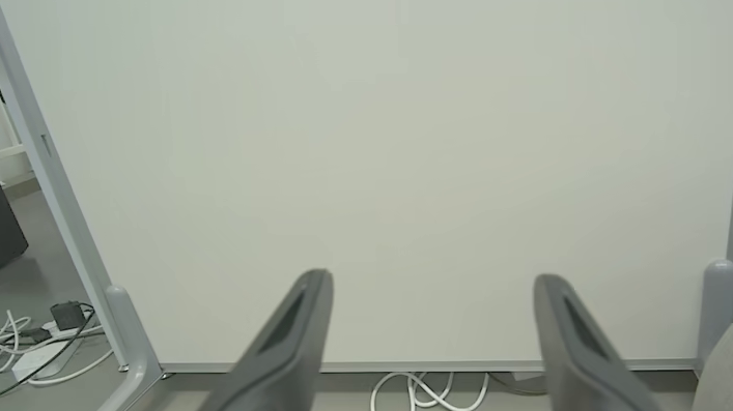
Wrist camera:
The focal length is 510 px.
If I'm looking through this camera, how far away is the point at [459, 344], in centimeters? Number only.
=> 78.1
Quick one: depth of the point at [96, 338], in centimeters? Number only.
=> 130.7
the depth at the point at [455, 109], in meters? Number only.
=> 0.660
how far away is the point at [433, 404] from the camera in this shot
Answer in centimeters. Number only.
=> 82.3
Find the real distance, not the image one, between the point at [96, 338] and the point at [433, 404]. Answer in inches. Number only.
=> 35.9
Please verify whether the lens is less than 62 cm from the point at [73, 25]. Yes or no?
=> no
